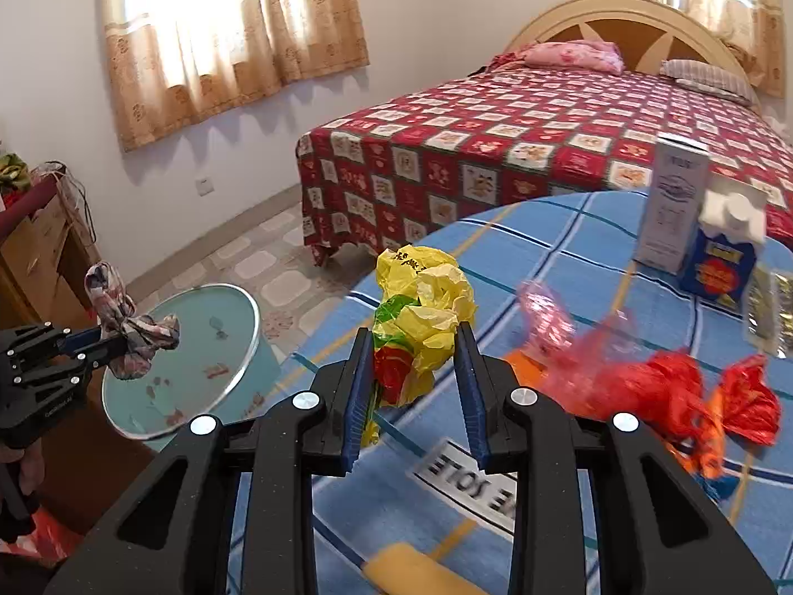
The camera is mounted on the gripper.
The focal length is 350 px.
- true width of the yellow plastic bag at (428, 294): 3 cm
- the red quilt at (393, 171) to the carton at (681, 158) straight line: 68 cm
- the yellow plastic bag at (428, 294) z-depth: 12 cm
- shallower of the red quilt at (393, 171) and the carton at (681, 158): The carton
